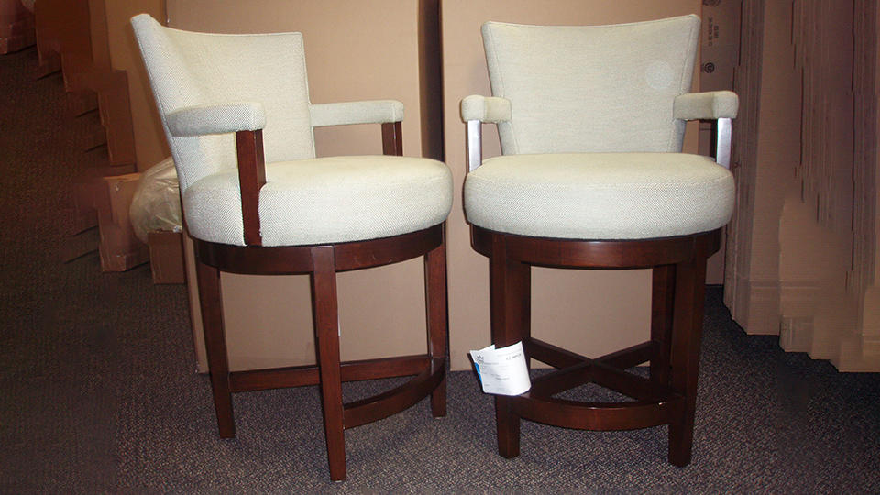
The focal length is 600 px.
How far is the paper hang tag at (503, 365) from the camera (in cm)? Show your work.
Opposite edges: (493, 344), (506, 396)
Physical span ~ 10.8 cm
Apparent span = sqrt((506 - 493)**2 + (396 - 344)**2) = 54 px
Depth = focal length * physical span / apparent span = 600 * 10.8 / 54 = 120.0 cm
